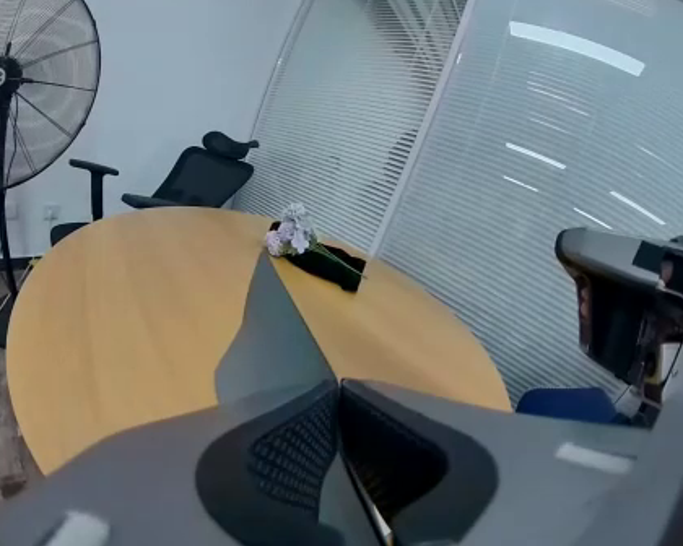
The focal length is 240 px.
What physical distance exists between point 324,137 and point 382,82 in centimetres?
37.7

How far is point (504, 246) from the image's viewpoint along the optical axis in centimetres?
74.0

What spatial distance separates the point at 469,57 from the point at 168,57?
152.0 cm

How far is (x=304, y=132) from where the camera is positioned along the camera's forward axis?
117.2 cm

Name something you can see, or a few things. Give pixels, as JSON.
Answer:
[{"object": "grey cover", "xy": [261, 330]}]

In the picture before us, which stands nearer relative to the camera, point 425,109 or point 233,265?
point 233,265

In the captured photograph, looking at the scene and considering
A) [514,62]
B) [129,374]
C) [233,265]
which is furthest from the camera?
[514,62]

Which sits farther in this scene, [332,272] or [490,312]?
[490,312]

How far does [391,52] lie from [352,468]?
4.376 feet

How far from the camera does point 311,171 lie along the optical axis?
1.168 metres

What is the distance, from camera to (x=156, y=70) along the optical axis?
90.6 cm

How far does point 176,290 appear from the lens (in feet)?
1.150

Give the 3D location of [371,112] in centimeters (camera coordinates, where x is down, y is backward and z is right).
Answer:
(-70.1, -95.0, 13.4)

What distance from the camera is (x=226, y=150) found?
1.152 metres

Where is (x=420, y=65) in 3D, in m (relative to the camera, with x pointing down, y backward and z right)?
(-0.851, -0.798, 0.329)

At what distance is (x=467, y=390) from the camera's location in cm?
40.9

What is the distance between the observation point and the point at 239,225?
0.737 metres

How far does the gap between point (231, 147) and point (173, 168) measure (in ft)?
1.214
